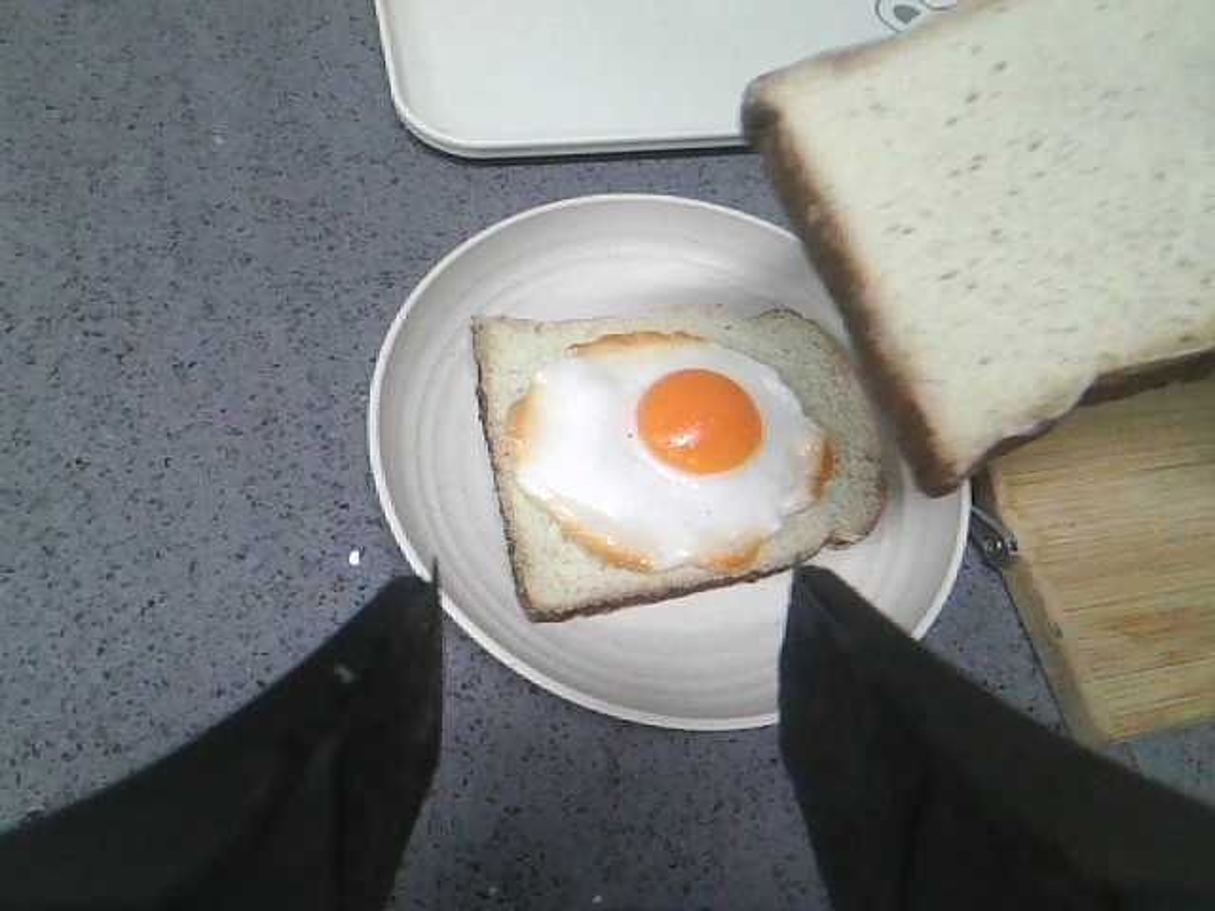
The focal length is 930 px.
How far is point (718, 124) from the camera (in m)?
0.419
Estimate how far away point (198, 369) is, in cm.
31.4
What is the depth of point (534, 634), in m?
0.277
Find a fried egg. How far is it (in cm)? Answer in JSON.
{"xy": [669, 450], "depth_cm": 29.7}
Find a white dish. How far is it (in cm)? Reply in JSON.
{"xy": [690, 663], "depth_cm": 28.5}
